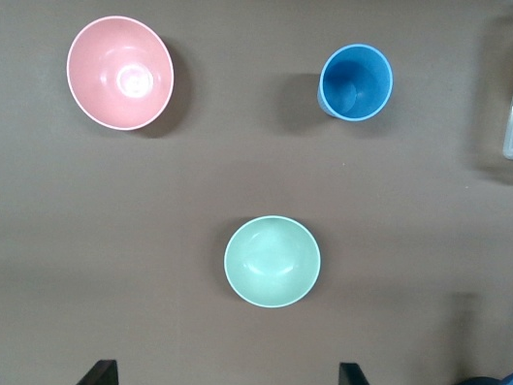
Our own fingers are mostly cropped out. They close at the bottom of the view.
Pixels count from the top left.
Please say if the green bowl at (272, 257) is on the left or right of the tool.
right
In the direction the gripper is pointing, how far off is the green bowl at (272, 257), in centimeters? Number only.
41.7
